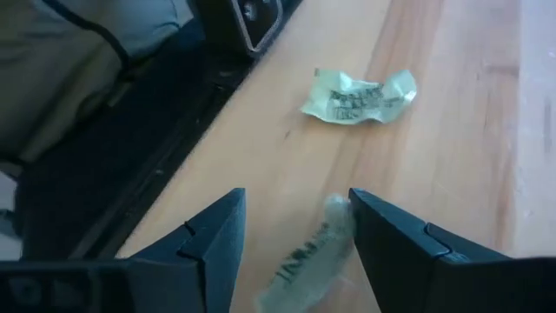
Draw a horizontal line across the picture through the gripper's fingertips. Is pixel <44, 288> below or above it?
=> below
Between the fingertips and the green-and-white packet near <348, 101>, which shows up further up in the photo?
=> the green-and-white packet near <348, 101>
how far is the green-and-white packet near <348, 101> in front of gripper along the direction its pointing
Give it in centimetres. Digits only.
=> 4.8
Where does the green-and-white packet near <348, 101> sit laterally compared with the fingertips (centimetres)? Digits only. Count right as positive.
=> 2.6
